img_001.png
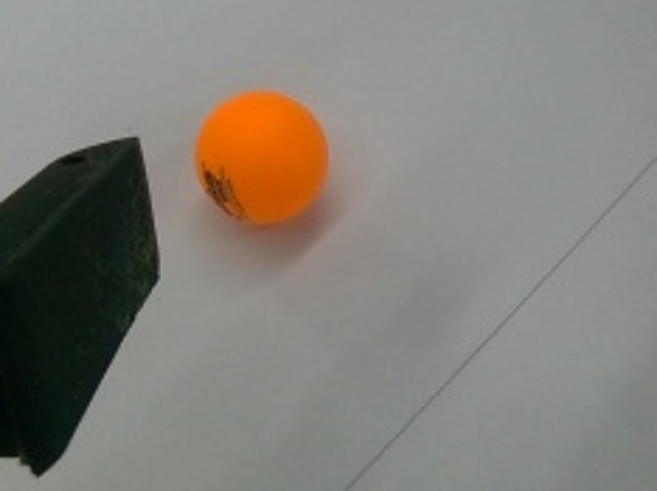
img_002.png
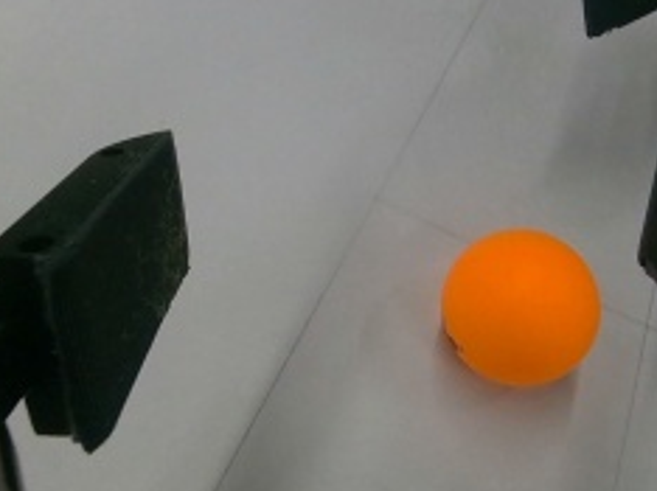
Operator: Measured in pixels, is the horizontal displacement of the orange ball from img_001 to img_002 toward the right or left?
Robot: Right
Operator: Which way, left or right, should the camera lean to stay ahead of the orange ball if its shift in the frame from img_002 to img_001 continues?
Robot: Left
